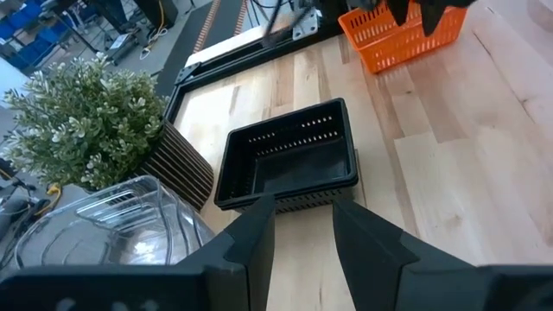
**Question:** The distance from the gripper fingertips to the black basket at (x=289, y=160) is what (inches)?
**Answer:** 11.0

